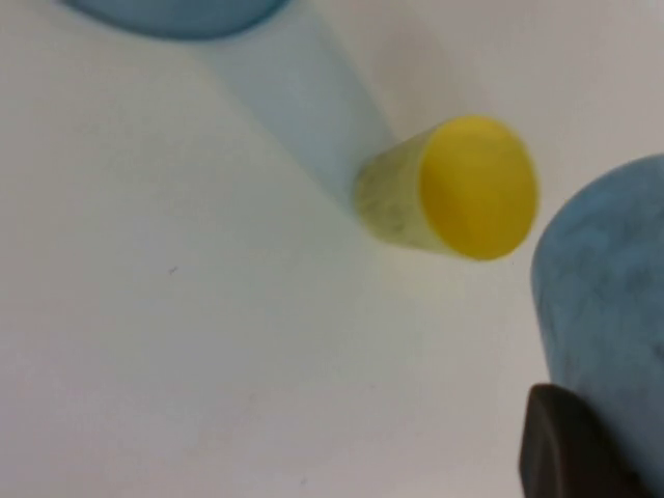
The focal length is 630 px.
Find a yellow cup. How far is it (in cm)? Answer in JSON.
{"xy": [452, 191], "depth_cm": 35.2}
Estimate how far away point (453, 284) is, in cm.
41.9
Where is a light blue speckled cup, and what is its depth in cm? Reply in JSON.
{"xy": [183, 20], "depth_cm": 33.2}
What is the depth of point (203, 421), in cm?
34.5
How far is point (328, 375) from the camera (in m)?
0.378
